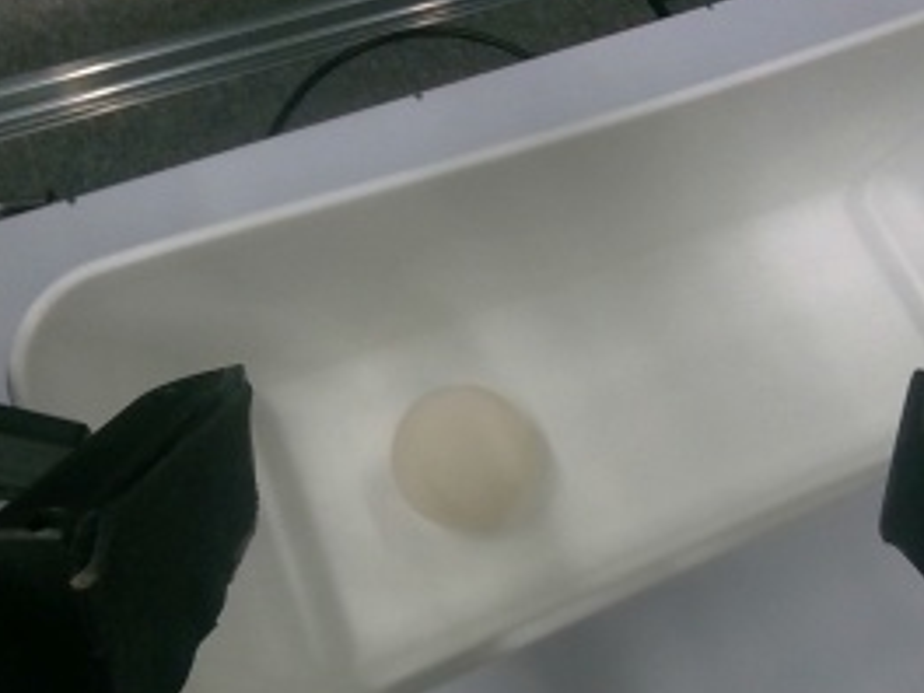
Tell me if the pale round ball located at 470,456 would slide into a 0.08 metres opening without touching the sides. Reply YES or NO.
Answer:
YES
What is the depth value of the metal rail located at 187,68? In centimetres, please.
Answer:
The distance between the lens and the metal rail located at 187,68 is 110 centimetres.
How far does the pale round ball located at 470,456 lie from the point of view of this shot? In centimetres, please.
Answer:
The distance between the lens and the pale round ball located at 470,456 is 24 centimetres.
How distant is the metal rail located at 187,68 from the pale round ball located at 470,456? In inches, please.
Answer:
The estimated distance from the metal rail located at 187,68 to the pale round ball located at 470,456 is 42 inches.
